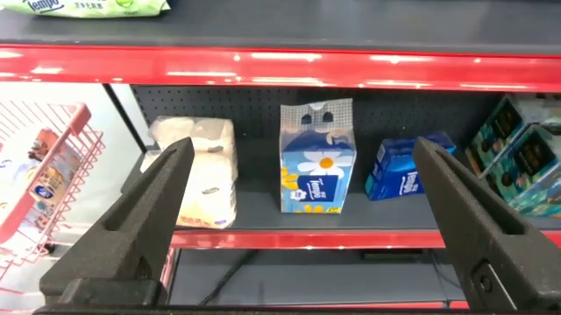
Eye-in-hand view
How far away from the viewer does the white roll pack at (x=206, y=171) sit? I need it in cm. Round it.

53 cm

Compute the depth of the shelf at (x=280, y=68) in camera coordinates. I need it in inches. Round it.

13 in

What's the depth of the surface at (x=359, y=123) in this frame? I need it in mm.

770 mm

